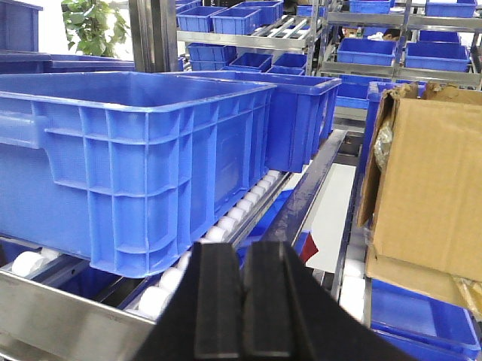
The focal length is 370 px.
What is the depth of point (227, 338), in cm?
7.3
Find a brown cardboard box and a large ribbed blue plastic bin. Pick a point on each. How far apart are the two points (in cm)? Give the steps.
Brown cardboard box: at (424, 202), depth ≈ 35.2 cm
Large ribbed blue plastic bin: at (123, 165), depth ≈ 32.9 cm
Gap in the image plane ≈ 27.6 cm
Depth gap = 35.2 - 32.9 = 2.3 cm
Distance = √(gap in the image plane² + depth gap²) = √(27.6² + 2.3²) = 27.7 cm
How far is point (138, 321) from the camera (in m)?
0.28
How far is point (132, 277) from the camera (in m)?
0.35
